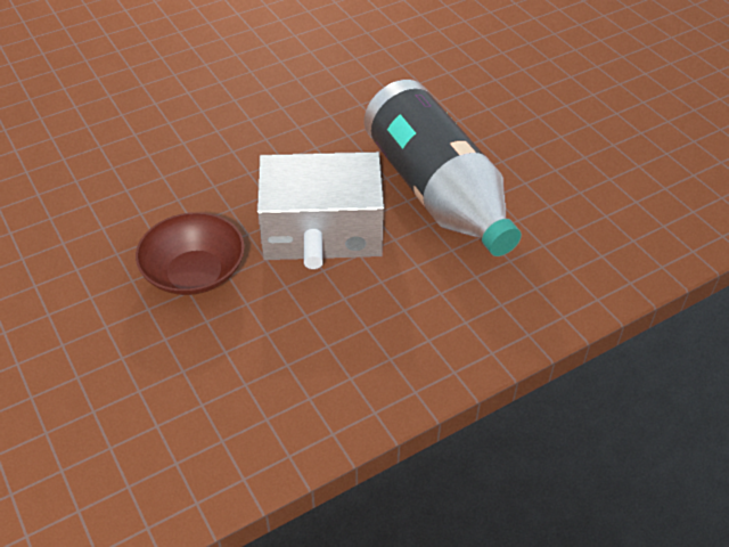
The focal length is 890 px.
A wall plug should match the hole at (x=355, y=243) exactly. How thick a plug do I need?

around 1.8 cm

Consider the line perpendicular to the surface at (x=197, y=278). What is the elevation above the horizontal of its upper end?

around 90 deg

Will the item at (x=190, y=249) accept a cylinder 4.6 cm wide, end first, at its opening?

yes

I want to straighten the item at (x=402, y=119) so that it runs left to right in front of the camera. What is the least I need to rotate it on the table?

around 63 deg

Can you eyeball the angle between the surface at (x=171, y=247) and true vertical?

around 49 deg

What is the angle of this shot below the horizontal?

around 48 deg

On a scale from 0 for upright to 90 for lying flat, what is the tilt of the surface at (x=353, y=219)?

around 0 deg

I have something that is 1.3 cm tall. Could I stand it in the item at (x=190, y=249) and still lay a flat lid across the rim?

yes

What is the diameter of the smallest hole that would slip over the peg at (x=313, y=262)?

around 1.5 cm

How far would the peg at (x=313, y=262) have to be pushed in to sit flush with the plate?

around 3.1 cm

